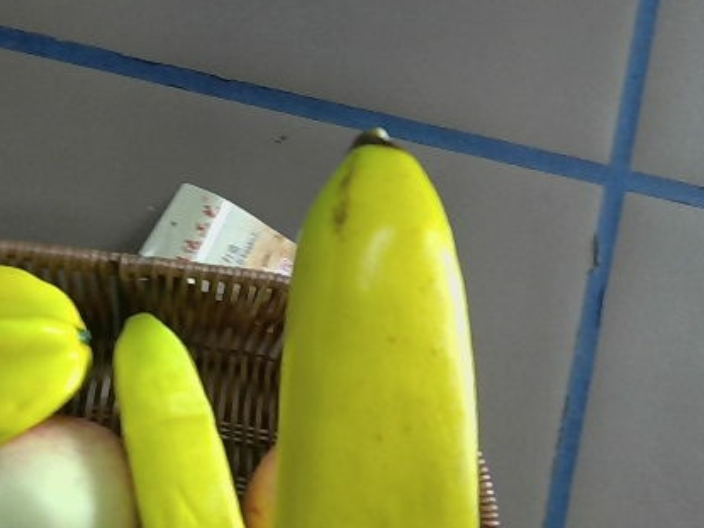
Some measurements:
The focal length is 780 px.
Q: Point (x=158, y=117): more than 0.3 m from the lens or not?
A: Yes.
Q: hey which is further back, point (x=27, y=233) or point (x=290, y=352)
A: That would be point (x=27, y=233).
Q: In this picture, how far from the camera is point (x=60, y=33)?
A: I'd say 0.352 m.
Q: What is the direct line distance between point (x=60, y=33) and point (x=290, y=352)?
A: I get 0.285 m.
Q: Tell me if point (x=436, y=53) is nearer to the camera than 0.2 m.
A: No.
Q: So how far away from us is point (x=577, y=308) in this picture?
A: Approximately 0.376 m.
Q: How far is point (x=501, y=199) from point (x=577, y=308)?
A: 0.062 m
